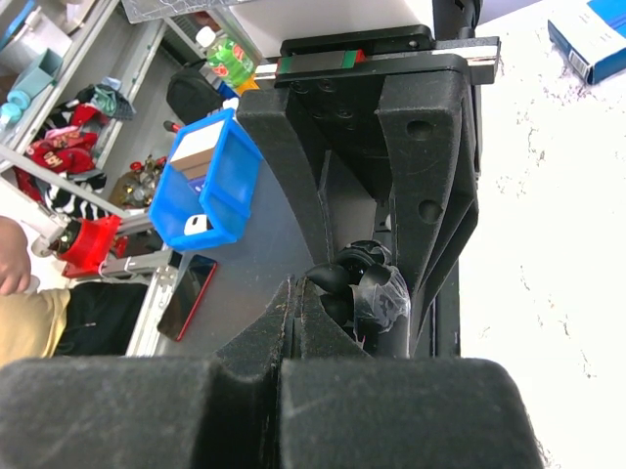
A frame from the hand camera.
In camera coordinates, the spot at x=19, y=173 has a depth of 1.778 m.
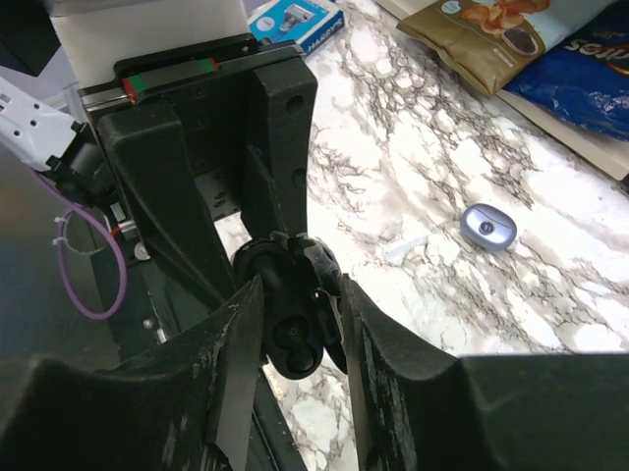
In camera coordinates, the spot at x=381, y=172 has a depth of 0.520 m.
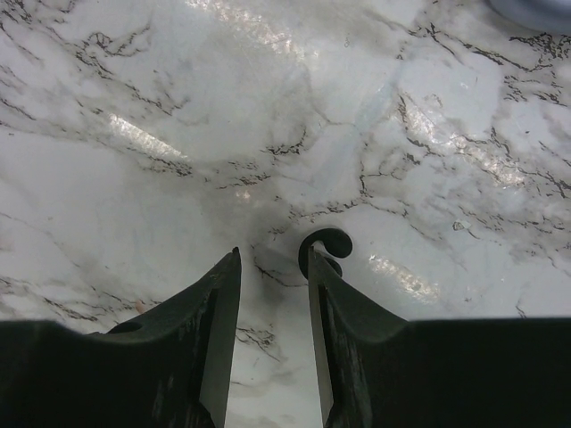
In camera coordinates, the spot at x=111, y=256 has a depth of 0.176 m.
